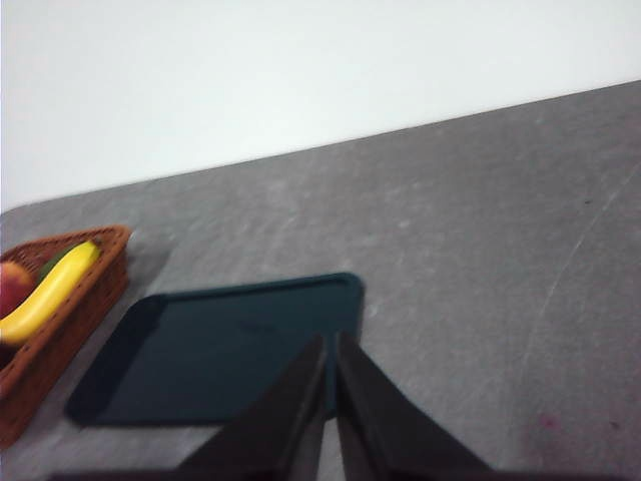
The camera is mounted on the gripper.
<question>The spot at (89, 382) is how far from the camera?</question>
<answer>The spot at (89, 382) sits about 43.2 centimetres away.</answer>
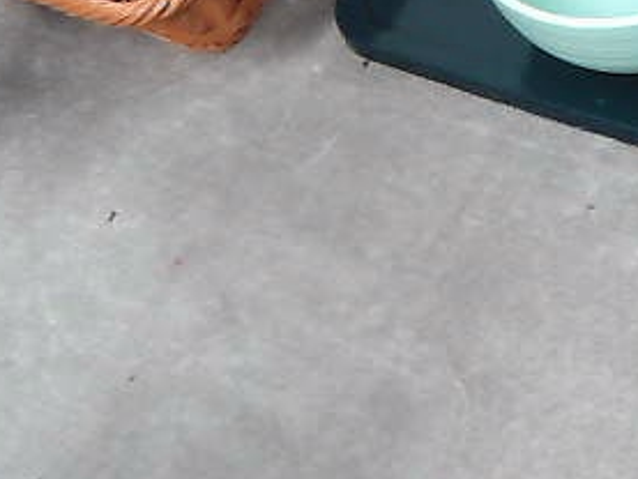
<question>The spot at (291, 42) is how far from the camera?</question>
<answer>The spot at (291, 42) sits about 44.9 centimetres away.</answer>
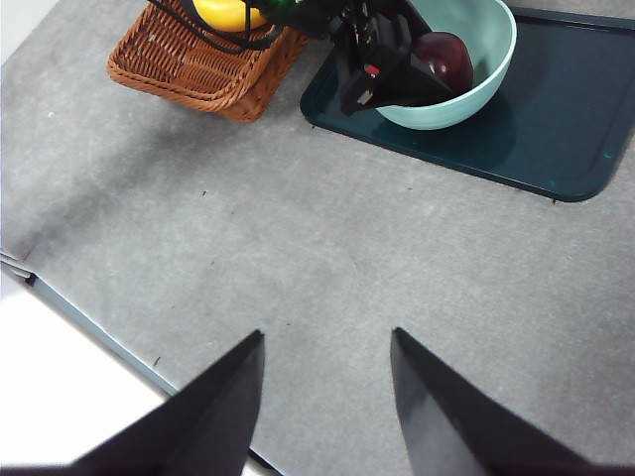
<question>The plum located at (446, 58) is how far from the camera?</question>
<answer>The plum located at (446, 58) sits about 32.2 centimetres away.</answer>
